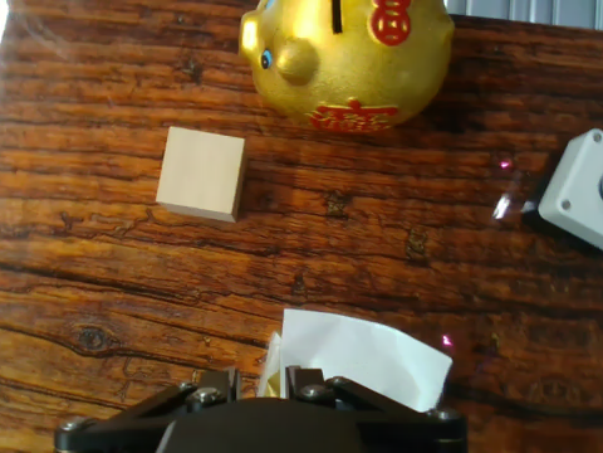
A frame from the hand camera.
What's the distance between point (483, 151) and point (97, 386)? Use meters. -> 0.384
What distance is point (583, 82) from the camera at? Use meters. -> 0.517
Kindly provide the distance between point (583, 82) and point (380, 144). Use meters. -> 0.189
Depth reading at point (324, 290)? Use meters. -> 0.484
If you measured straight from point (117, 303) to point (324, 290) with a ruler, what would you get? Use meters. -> 0.175
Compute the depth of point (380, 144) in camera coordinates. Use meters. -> 0.502
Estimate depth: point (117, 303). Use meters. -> 0.472
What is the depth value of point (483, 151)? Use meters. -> 0.506
